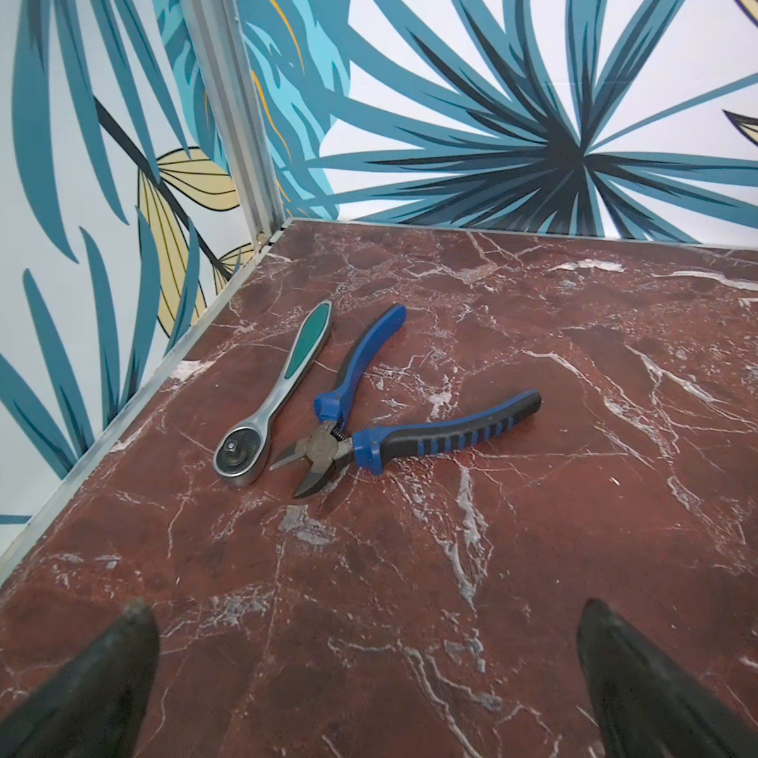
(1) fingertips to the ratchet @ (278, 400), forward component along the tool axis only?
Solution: 172 millimeters more.
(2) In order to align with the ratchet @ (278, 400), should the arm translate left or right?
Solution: It's left for the ratchet @ (278, 400).
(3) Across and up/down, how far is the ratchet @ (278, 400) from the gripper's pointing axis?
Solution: You'd move 54 millimeters left and 45 millimeters down.
